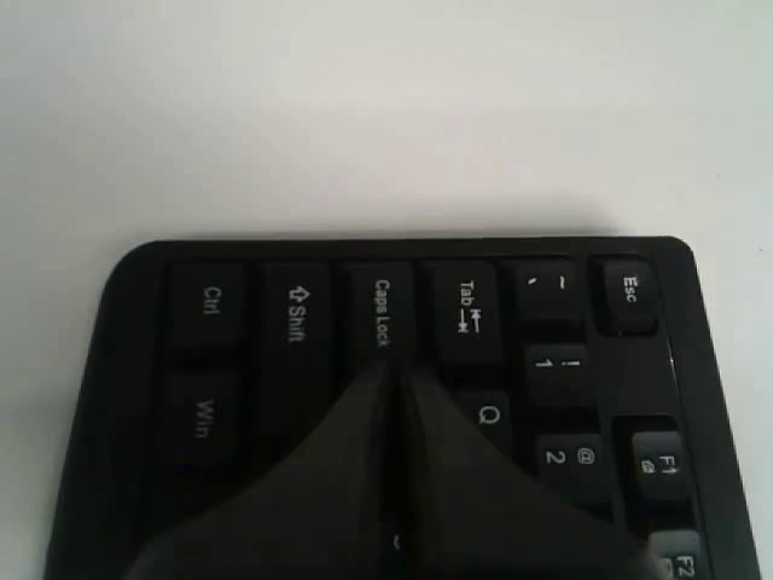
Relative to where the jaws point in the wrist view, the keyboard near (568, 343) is 0.01 m up.
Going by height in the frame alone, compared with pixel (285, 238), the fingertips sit lower.
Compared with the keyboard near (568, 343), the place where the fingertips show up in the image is lower.
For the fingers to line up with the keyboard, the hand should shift 0.04 m right.
